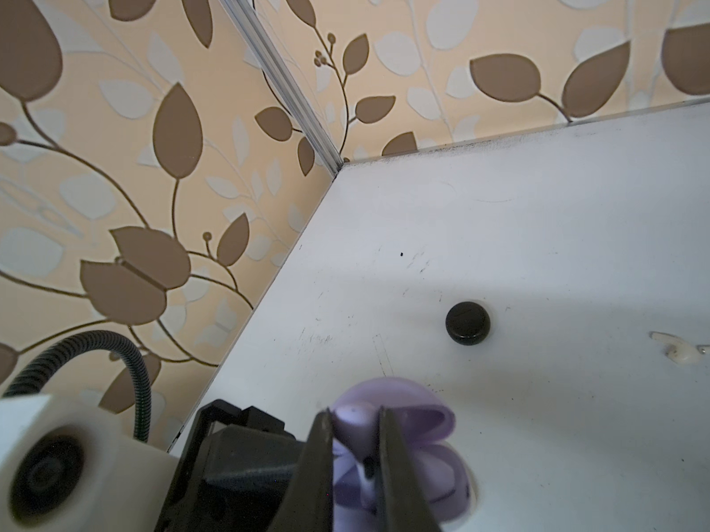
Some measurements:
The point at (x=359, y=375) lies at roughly 0.397 m from the camera.
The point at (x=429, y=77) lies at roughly 0.530 m from the camera.
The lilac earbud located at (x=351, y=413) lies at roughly 0.089 m from the camera.
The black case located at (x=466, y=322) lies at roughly 0.346 m from the camera.
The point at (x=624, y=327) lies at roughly 0.286 m from the camera.
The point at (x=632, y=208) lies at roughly 0.345 m from the camera.
